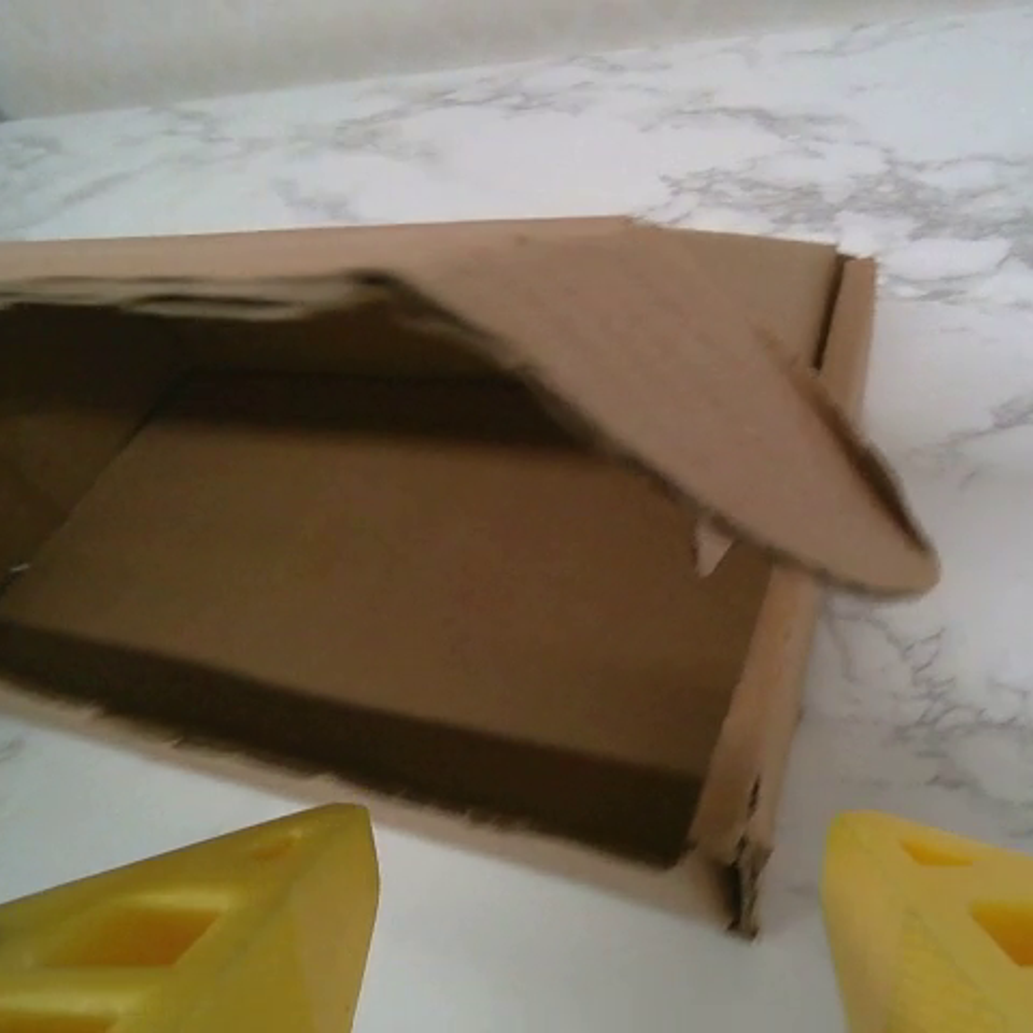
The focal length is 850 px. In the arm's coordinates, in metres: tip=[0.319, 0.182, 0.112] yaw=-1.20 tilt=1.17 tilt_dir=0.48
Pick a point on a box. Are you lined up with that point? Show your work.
Box: at (453, 526)
Spot straight below the gripper: (723, 1030)
Offset right in the picture ~ -0.071 m
Offset up in the picture ~ 0.138 m
Picture right, in the arm's axes = (cos(yaw), sin(yaw)) = (cos(-1.20), sin(-1.20)) = (0.362, -0.932)
Picture up, in the arm's axes = (-sin(yaw), cos(yaw)) = (0.932, 0.362)
Move = offset right * picture right + offset up * picture up = -0.071 * (0.362, -0.932) + 0.138 * (0.932, 0.362) = (0.103, 0.116) m
Goal = tip + move = (0.319, 0.182) + (0.103, 0.116) = (0.422, 0.298) m
Length of the move = sqrt(0.103**2 + 0.116**2) = 0.155 m
Lined up (within 0.02 m)? 0.155 >= 0.02, so no
